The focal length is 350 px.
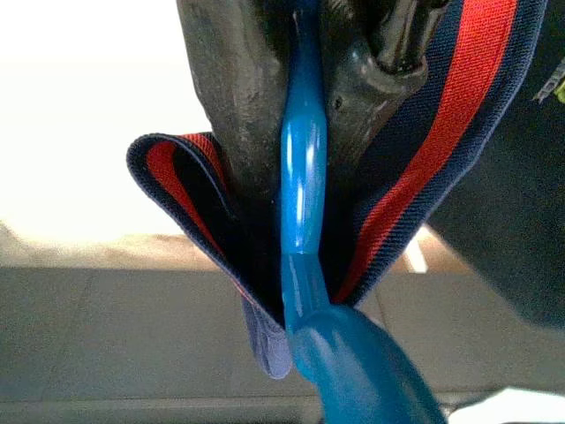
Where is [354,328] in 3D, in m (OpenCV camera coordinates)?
(0.013, 0.020, 0.061)

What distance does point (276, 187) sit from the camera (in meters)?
0.08

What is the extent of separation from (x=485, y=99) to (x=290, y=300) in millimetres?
73

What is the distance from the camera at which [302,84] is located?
0.201 feet

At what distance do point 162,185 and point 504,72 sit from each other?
91 mm

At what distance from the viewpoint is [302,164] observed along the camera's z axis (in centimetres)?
6.4

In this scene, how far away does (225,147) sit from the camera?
70mm

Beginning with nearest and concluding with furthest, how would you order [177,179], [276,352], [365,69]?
[365,69], [177,179], [276,352]

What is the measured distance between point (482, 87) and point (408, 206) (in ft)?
0.13

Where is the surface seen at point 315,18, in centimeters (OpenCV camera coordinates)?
(0.6, -3.5, 6.2)

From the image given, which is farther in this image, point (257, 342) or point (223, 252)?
point (257, 342)

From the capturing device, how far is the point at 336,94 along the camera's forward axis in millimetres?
61

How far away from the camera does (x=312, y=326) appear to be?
6.7cm

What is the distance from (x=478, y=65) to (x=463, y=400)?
34.48 inches

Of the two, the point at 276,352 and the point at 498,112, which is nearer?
the point at 498,112

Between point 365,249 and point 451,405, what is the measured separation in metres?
0.86

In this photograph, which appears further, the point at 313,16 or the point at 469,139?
the point at 469,139

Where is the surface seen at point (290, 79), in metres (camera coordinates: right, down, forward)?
(0.002, -0.024, 0.061)

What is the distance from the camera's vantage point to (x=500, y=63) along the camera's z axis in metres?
0.09

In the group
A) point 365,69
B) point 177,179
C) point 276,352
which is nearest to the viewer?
point 365,69

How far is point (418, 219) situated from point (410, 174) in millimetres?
15

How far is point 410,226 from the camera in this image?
80mm

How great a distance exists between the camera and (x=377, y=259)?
80 mm
